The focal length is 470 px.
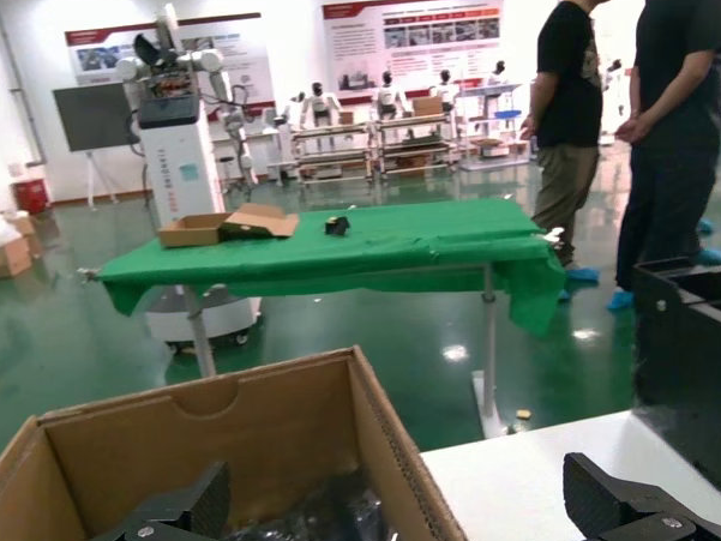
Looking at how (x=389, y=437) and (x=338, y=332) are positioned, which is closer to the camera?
(x=389, y=437)

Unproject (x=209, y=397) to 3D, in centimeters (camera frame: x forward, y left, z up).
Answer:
(35.7, 11.5, -9.7)

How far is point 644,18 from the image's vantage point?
1640 mm

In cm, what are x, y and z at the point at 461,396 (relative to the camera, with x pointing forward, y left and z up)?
(176.9, -37.9, -47.3)

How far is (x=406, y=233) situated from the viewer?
1.271m

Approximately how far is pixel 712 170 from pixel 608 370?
813 millimetres

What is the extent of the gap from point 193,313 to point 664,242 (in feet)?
5.828

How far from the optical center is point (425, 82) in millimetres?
5971

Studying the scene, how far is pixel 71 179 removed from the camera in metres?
5.843

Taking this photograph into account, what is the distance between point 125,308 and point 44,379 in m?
1.301

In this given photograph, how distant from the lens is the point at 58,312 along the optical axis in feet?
9.696

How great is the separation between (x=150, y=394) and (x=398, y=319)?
6.839 feet

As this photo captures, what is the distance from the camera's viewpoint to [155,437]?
0.352m

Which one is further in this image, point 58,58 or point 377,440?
point 58,58

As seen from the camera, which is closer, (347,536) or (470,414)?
(347,536)

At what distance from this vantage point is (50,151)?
5.698 metres

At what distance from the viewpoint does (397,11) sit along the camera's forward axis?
5.650 m

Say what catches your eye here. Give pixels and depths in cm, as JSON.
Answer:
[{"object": "green-covered table", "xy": [337, 252], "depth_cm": 119.0}]
